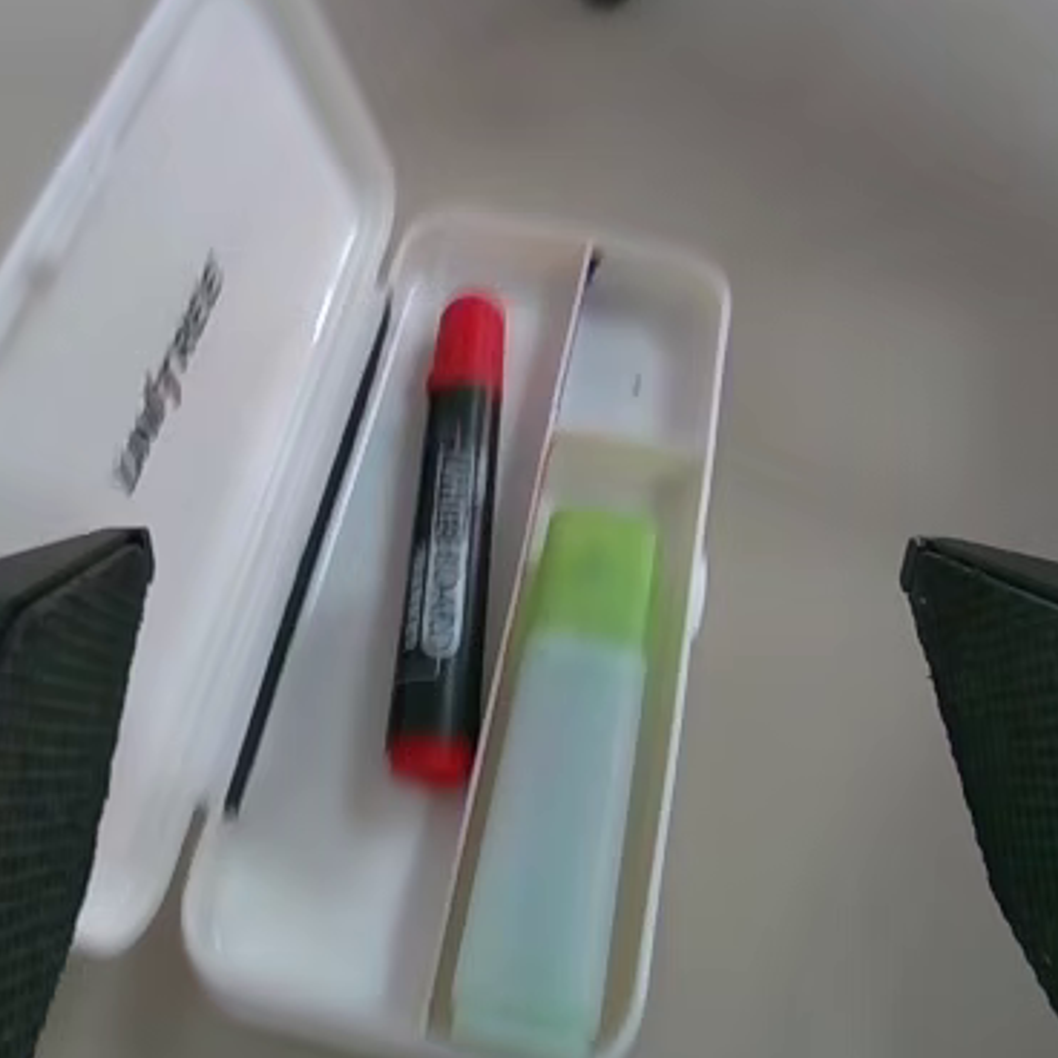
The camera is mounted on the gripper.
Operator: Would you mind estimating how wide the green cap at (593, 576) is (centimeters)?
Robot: 2.3 centimeters or so.
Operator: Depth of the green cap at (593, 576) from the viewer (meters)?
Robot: Close to 0.232 meters.
